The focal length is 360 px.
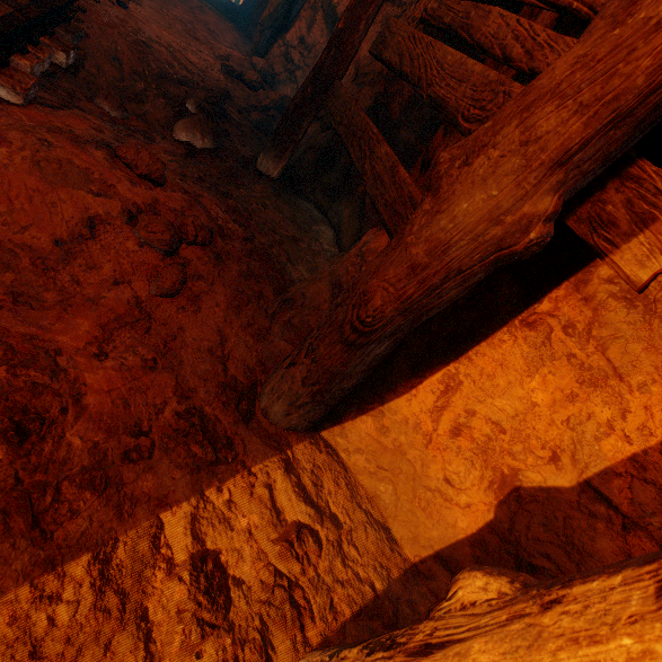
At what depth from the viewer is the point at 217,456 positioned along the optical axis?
1459 mm

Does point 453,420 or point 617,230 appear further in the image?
point 453,420

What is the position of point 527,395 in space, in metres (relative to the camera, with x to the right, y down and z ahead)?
(0.77, 0.25, 1.44)

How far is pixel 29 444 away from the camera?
106 centimetres

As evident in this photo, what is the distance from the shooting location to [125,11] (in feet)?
11.6

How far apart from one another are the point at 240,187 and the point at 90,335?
201 centimetres

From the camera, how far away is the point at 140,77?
3019 mm

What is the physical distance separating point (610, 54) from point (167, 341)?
180 centimetres

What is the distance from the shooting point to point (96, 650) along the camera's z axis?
0.93 meters

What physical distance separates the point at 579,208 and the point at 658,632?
1.01m

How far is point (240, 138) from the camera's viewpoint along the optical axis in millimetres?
3649

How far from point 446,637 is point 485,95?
6.15 feet

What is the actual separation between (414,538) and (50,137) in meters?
2.60

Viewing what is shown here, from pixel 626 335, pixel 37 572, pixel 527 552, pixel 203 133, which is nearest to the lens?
pixel 37 572

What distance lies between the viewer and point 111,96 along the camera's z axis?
2540mm

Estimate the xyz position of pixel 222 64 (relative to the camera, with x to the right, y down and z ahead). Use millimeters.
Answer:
(-1420, -3493, 4595)

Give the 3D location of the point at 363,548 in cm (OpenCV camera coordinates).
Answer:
(14, 92, 156)

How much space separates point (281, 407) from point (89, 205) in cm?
134

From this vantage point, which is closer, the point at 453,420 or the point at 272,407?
the point at 453,420

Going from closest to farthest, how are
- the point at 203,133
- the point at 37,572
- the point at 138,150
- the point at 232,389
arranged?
the point at 37,572
the point at 232,389
the point at 138,150
the point at 203,133

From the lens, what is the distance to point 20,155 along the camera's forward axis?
62.5 inches

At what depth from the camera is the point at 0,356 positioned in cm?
113
